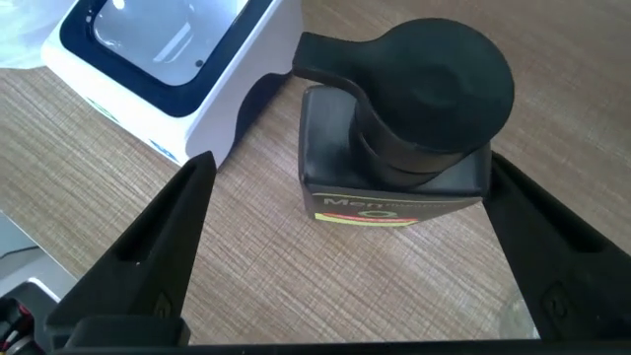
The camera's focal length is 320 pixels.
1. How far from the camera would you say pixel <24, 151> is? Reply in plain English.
The range from the camera to pixel <24, 151> is 201 mm.
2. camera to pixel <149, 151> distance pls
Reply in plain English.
Looking through the camera, pixel <149, 151> is about 201 mm away.
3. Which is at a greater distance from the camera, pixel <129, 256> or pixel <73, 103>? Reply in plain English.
Out of pixel <129, 256> and pixel <73, 103>, the one further from the camera is pixel <73, 103>.
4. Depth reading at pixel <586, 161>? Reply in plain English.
Pixel <586, 161> has a depth from the camera of 203 mm.
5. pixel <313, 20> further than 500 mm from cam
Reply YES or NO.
NO.
